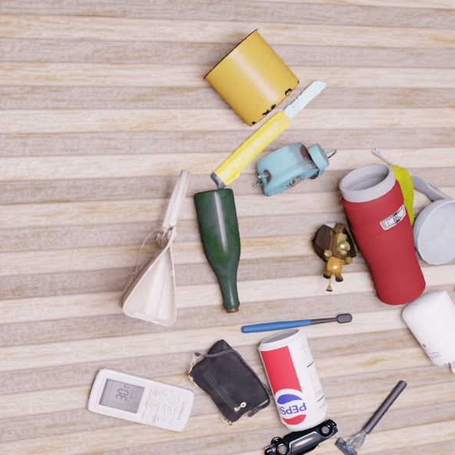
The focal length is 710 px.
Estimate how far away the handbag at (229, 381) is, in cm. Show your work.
Edge pixels: (196, 352), (251, 416)
Real size across the view ~ 11.9 cm
Apparent size = sqrt((251 - 196)**2 + (416 - 352)**2) = 84 px
Depth = focal length * real size / apparent size = 710 * 11.9 / 84 = 100.6 cm
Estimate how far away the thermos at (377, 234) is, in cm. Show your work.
Edge pixels: (362, 166), (404, 304)
Real size across the view ~ 20.9 cm
Apparent size = sqrt((404 - 362)**2 + (304 - 166)**2) = 144 px
Depth = focal length * real size / apparent size = 710 * 20.9 / 144 = 103.0 cm
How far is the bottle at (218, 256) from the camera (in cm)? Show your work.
Edge pixels: (212, 189), (233, 312)
Real size across the view ~ 17.5 cm
Apparent size = sqrt((233 - 212)**2 + (312 - 189)**2) = 125 px
Depth = focal length * real size / apparent size = 710 * 17.5 / 125 = 99.4 cm
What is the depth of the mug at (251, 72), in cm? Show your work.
Edge pixels: (228, 52), (277, 106)
Real size across the view ~ 10.1 cm
Apparent size = sqrt((277 - 228)**2 + (106 - 52)**2) = 73 px
Depth = focal length * real size / apparent size = 710 * 10.1 / 73 = 98.2 cm
